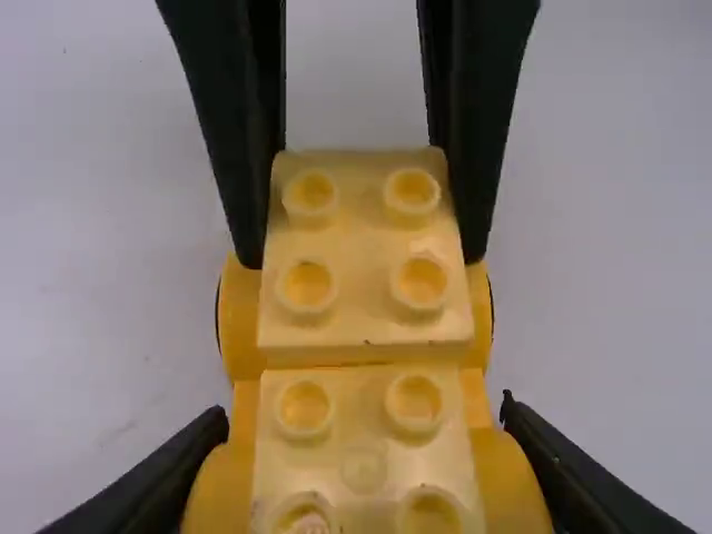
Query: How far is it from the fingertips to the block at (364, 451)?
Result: 32 mm
